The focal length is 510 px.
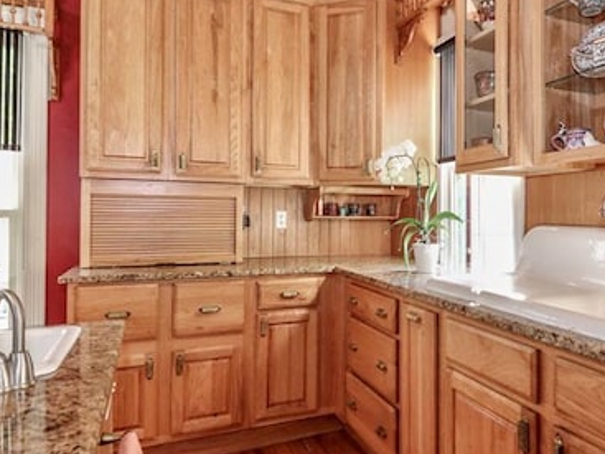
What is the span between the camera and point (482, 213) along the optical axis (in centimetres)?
243

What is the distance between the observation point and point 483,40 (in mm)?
1898

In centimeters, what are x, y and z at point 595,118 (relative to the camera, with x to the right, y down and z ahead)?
(104, -38, 166)

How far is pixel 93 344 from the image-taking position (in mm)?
1203

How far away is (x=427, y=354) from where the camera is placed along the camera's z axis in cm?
178

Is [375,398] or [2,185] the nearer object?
[375,398]

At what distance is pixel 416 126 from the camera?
292 cm

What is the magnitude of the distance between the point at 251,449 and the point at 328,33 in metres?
2.29

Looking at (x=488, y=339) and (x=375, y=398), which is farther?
(x=375, y=398)

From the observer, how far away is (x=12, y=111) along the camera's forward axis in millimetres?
2946

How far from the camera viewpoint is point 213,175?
112 inches

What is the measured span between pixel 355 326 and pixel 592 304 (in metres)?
1.28

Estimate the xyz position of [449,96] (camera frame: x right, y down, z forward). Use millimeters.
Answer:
(856, -756, 2851)

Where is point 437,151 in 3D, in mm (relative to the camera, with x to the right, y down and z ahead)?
(814, -453, 2959)

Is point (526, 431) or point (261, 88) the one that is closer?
point (526, 431)

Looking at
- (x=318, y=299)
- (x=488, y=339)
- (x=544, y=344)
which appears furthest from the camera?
(x=318, y=299)

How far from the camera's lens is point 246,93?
2.89m

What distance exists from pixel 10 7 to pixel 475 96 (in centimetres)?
234

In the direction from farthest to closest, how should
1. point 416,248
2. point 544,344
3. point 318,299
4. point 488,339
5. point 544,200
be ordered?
point 318,299, point 416,248, point 544,200, point 488,339, point 544,344

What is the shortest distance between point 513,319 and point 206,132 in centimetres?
201

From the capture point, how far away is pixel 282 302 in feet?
8.73

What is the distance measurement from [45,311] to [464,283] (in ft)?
7.50

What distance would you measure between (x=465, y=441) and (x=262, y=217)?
6.33 feet
